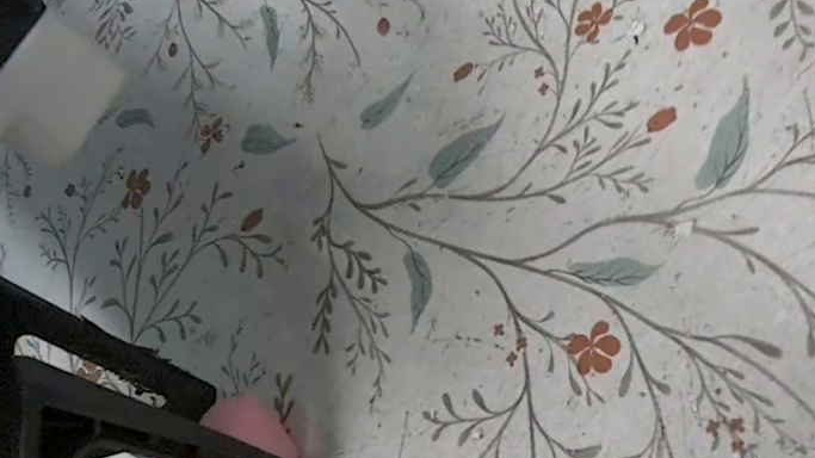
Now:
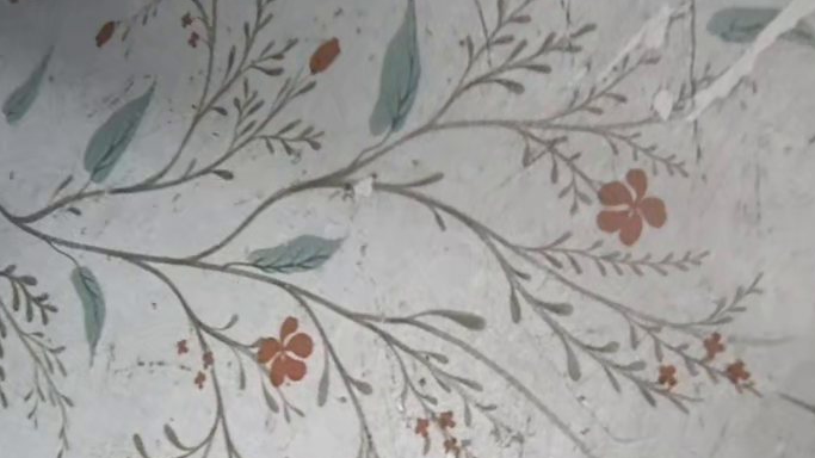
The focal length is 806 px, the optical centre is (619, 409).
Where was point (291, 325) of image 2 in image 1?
[602, 327]
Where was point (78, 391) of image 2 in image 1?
[396, 351]
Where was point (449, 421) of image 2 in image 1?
[738, 426]
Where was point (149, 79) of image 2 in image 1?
[498, 113]
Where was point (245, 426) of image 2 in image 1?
[548, 402]
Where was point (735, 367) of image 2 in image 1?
out of view
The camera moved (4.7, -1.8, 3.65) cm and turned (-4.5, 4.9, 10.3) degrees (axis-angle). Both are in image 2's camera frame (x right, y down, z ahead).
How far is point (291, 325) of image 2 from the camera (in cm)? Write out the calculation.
Same point in image 1: (602, 327)
Lens distortion: small
Without the rotation = (602, 327) rotated by (4.5, -4.9, -10.3) degrees = (512, 273)
Shift in x = 512 - 291 = 221 px
Pixels from centre = 512 - 619 = -107 px
Depth = (focal length * move right - pixels from centre * move ahead) / shift = (806 * 4.7 - (-107) * 3.65) / 221 = (3788.2 - (-390.55)) / 221 = 4178.75 / 221 = 18.9 cm
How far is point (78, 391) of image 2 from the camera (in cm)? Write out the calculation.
Same point in image 1: (396, 351)
Lens distortion: small
Without the rotation = (396, 351) rotated by (4.5, -4.9, -10.3) degrees = (305, 333)
Shift in x = 305 - 78 = 227 px
Pixels from centre = 305 - 619 = -314 px
Depth = (focal length * move right - pixels from centre * move ahead) / shift = (806 * 4.7 - (-314) * 3.65) / 227 = (3788.2 - (-1146.1)) / 227 = 4934.3 / 227 = 21.7 cm
